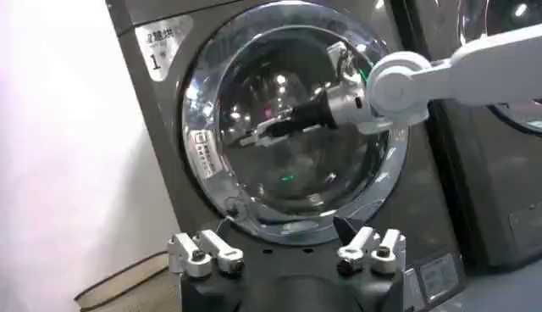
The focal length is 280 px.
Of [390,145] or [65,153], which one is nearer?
[390,145]

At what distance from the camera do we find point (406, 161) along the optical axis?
759 mm

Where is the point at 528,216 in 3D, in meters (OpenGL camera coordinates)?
(0.743, -0.165, -0.806)

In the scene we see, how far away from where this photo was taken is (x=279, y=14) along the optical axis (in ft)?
2.051

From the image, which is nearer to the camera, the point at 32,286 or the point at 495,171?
the point at 495,171

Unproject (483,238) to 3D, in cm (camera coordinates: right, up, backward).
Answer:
(60.6, -22.6, -79.4)

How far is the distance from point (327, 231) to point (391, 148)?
0.270 metres

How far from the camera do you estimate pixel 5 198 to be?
4.063ft

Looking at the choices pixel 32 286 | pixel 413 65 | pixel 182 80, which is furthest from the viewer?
pixel 32 286

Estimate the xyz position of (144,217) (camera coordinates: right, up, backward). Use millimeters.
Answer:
(-634, -288, -1387)

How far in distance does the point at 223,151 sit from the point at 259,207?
0.491 feet

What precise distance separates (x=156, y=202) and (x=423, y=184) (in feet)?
3.938

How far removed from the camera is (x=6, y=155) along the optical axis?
124.6 cm

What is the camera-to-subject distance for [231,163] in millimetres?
638

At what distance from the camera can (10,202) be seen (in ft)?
4.078

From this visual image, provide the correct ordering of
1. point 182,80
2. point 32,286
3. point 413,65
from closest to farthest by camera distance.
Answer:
point 413,65 → point 182,80 → point 32,286

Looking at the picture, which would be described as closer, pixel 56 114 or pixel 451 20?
pixel 451 20

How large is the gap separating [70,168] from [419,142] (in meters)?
1.470

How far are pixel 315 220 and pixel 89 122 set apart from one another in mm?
1247

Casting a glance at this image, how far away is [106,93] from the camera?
1376 mm

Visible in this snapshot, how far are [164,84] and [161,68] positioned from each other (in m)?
0.036

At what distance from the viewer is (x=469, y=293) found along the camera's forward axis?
77.0 cm

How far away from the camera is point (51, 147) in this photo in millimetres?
1296
